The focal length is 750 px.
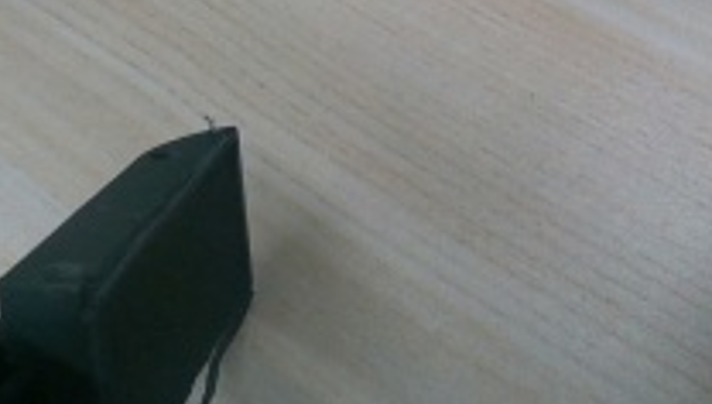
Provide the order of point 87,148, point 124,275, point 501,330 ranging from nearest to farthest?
point 124,275 < point 501,330 < point 87,148

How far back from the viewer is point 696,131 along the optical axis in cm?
10.7

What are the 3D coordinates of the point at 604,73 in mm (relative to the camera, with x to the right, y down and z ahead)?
(40, -20, 113)

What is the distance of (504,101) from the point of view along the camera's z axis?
0.373 ft

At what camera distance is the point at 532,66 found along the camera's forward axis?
0.380 ft

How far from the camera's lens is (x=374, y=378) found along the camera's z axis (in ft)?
0.33

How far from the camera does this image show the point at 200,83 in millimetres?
123

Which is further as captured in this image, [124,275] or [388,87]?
[388,87]

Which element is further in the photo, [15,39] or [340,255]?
[15,39]

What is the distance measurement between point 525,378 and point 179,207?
50 mm

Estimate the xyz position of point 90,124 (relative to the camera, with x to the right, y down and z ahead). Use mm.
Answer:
(-40, -12, 122)

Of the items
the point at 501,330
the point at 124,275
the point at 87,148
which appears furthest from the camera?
the point at 87,148

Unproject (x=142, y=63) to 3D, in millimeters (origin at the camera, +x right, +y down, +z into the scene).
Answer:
(-34, -23, 126)

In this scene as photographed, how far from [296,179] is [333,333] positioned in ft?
0.08

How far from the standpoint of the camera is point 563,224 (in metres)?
0.10

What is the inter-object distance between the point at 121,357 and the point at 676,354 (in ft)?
0.22

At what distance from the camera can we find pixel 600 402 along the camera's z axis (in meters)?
0.10

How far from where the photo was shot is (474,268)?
10.4cm

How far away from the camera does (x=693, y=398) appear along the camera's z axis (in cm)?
9.4

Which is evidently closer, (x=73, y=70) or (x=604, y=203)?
(x=604, y=203)

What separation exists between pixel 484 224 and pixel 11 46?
8.4 centimetres

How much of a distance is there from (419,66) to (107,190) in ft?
0.19
